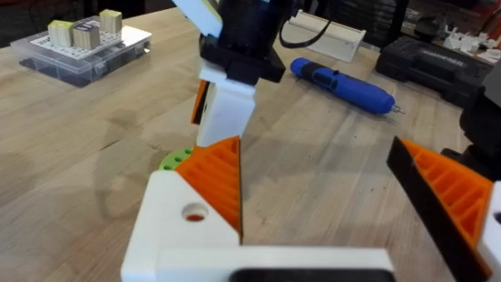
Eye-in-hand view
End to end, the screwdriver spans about 22.9cm.
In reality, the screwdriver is 4.1cm wide.
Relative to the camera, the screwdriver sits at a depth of 59.8cm.
